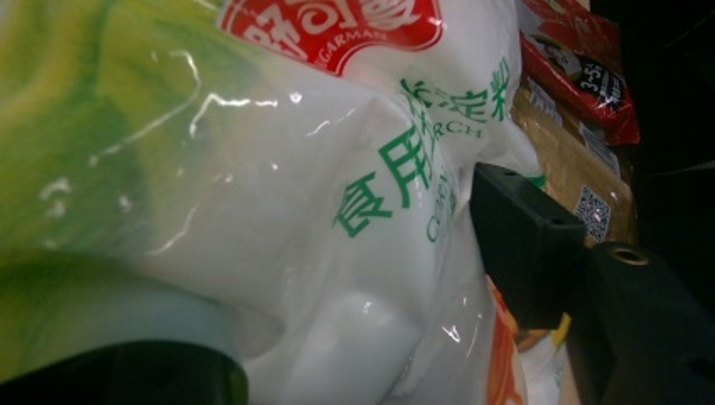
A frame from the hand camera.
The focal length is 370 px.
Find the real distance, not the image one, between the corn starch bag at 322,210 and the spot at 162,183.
3.1cm

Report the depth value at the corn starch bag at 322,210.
7.8cm

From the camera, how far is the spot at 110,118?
6.7cm

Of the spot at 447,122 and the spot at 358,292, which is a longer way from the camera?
The spot at 447,122

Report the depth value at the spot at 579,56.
22.4cm

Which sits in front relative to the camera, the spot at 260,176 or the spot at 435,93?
The spot at 260,176

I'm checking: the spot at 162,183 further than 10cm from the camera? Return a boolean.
False

